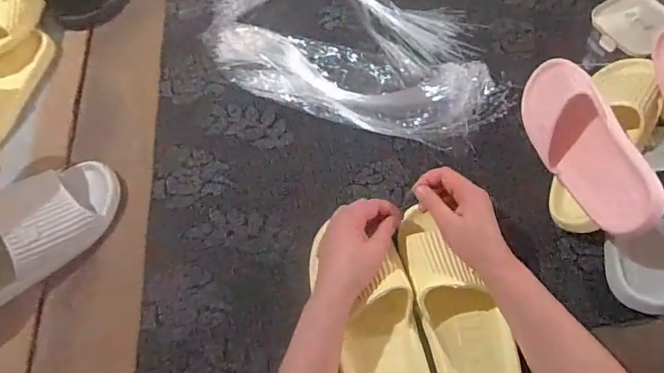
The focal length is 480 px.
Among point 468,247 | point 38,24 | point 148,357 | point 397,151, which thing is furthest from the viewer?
point 38,24

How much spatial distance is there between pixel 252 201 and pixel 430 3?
17.19 inches

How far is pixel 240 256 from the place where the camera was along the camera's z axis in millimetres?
624

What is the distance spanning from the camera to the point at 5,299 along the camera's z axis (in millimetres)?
625

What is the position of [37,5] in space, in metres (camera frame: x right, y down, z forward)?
(-0.446, -0.282, 0.823)

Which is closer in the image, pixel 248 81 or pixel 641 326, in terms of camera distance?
pixel 641 326

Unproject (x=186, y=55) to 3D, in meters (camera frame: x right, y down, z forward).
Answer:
(-0.217, -0.202, 0.777)

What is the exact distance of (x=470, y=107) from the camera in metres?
0.659

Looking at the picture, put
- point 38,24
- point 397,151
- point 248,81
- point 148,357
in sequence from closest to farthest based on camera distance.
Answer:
1. point 148,357
2. point 397,151
3. point 248,81
4. point 38,24

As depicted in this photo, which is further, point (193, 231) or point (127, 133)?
point (127, 133)

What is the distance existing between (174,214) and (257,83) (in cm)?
21.9

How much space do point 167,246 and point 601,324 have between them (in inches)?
21.26

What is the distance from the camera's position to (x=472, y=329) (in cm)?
51.8

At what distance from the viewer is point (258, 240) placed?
0.631 m

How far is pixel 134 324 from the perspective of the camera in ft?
2.001

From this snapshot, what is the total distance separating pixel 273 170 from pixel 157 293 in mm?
206

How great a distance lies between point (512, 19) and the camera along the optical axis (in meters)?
0.736

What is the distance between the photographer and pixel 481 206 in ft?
1.679

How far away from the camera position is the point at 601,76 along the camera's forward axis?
630 millimetres

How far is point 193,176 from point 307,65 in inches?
9.06

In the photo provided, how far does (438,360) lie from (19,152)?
0.625 m

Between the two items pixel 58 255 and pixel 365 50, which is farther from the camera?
pixel 365 50

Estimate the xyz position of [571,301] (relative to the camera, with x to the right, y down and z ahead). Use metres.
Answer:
(0.293, 0.142, 0.550)
